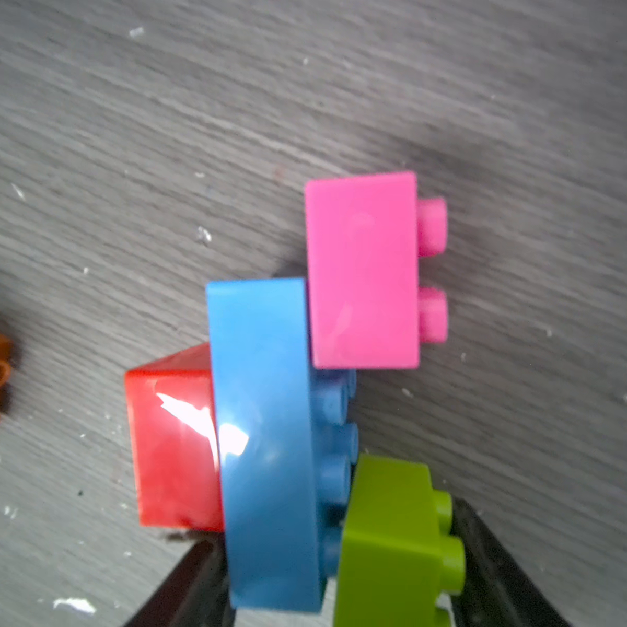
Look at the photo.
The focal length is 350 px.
Question: Please report the left/right offset of the darker lime green brick located at (392, 543) from the gripper.
Answer: 5 millimeters to the right

Question: How far away from the viewer does the darker lime green brick located at (392, 543) sit?
Options: 106 millimeters | 62 millimeters | 22 millimeters | 37 millimeters
Answer: 62 millimeters

